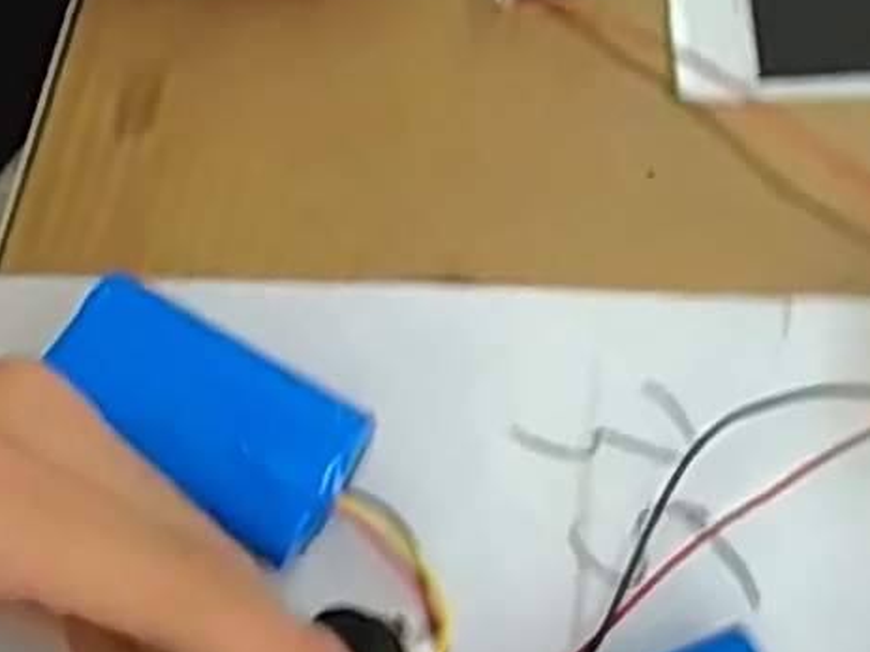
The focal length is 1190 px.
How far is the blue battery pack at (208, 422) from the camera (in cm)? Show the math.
Edges: (73, 314), (336, 506)
True span ≈ 6.8 cm
Apparent span = √((336 - 73)² + (506 - 314)²) = 326 px
Distance from the camera = focal length · true span / apparent span = 1190 · 6.8 / 326 = 24.8 cm
